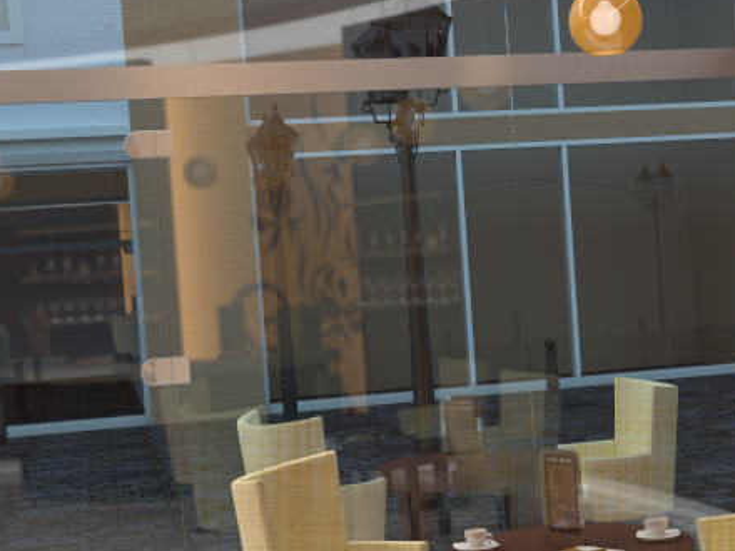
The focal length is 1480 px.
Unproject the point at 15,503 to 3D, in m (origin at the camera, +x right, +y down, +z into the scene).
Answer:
(-1.51, 0.98, 6.48)

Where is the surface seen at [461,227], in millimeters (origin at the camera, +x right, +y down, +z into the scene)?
(439, -220, 6849)

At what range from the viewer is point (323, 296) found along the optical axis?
6726mm

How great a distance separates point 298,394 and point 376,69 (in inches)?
59.8

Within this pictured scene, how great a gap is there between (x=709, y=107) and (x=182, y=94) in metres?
2.50

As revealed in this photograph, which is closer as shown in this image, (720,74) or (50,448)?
(50,448)

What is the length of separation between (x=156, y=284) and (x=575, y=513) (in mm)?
2369

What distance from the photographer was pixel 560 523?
5.15 meters

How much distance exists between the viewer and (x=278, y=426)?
668 cm

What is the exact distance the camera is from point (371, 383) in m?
6.76

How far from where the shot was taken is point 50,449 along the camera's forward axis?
6.51 m

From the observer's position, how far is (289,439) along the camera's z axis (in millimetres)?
6692

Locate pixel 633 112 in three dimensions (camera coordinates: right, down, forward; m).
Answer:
(1.27, -0.78, 7.01)

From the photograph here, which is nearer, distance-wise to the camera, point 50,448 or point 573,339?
point 50,448

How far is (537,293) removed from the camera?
272 inches

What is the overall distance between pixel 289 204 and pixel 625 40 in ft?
5.62

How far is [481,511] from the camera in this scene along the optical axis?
6.85 m

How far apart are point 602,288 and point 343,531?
2090 mm

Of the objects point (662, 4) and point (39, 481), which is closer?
point (39, 481)

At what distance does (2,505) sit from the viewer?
647 cm

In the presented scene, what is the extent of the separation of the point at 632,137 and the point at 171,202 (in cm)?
218
